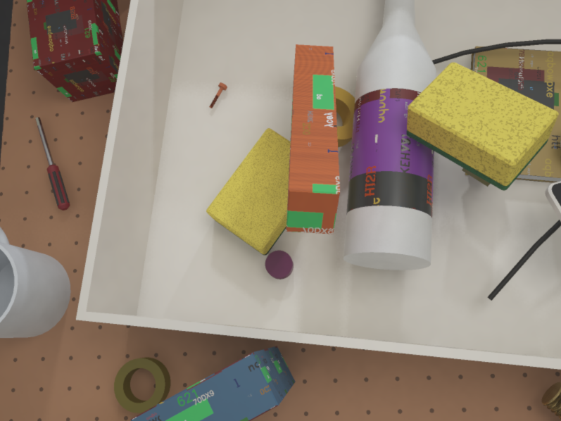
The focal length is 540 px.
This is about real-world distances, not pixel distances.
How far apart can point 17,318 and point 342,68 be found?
1.325 ft

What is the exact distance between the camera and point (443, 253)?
0.536 m

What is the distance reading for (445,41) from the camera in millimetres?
584

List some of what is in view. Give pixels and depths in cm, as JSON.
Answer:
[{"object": "sponge", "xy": [257, 194], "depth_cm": 52.5}, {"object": "cap", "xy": [279, 265], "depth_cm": 53.2}]

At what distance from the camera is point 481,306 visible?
522mm

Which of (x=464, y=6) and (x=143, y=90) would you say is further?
(x=464, y=6)

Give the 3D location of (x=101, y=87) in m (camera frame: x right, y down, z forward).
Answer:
(-0.196, -0.134, 0.593)

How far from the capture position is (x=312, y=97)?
0.458m

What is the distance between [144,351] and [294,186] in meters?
0.269

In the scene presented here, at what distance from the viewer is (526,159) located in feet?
1.381

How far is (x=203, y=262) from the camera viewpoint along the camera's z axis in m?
0.556

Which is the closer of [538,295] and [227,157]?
[538,295]

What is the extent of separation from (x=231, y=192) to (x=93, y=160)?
6.82 inches

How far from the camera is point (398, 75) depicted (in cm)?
48.9

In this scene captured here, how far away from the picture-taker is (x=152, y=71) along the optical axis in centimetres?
54.2

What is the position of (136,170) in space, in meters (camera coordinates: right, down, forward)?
(-0.138, -0.039, 0.521)

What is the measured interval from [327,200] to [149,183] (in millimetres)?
242

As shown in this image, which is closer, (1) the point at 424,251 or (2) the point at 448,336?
(1) the point at 424,251
